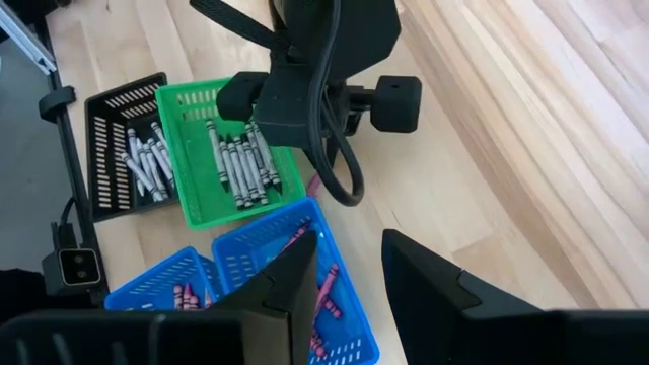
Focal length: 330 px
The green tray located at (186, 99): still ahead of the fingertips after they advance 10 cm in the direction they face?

yes

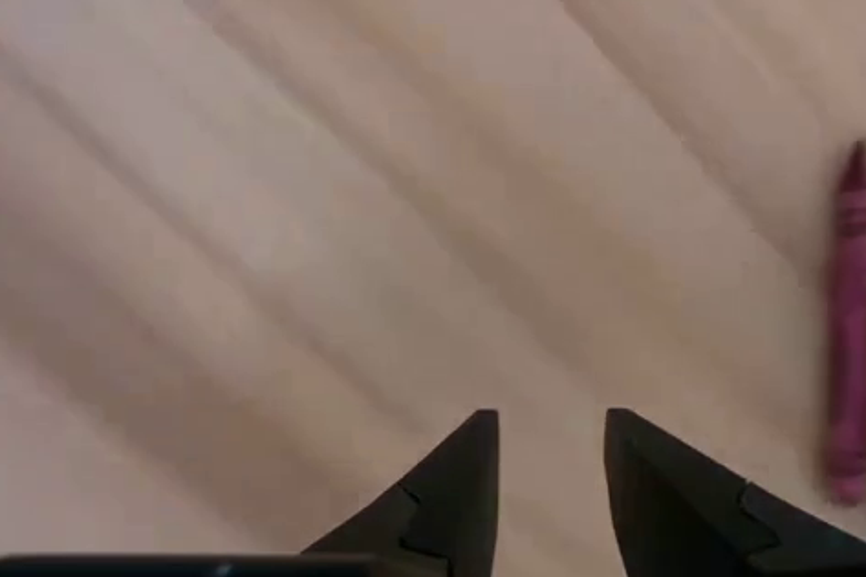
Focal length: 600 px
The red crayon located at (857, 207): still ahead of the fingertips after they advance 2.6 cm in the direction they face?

yes

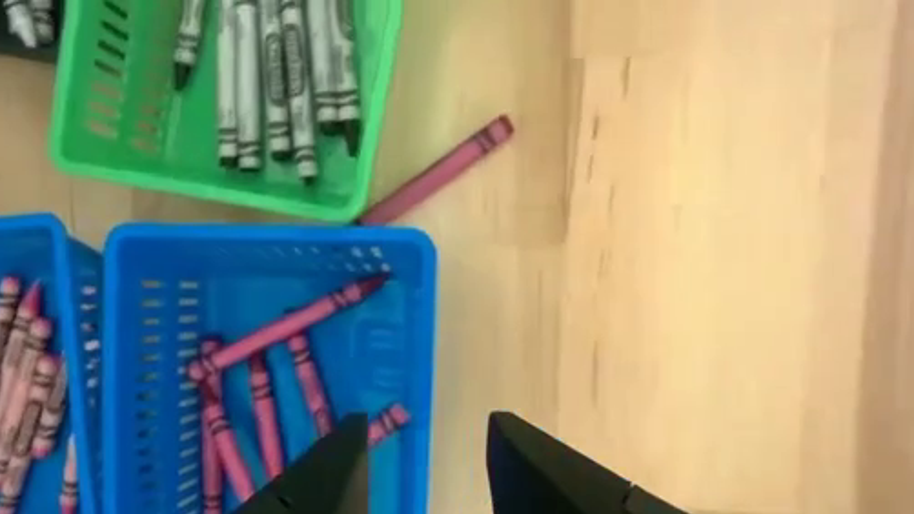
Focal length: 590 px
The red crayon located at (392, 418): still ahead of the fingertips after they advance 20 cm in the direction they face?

no

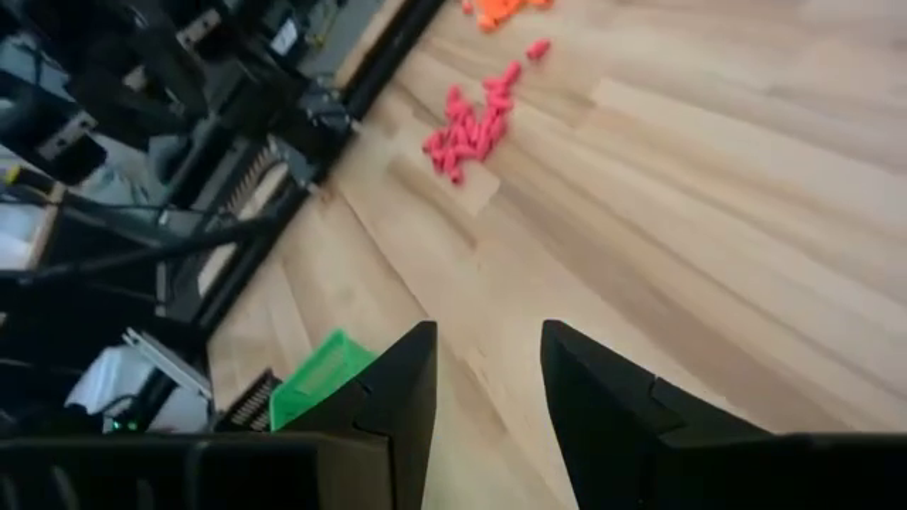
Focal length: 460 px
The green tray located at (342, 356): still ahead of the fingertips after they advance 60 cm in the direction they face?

no

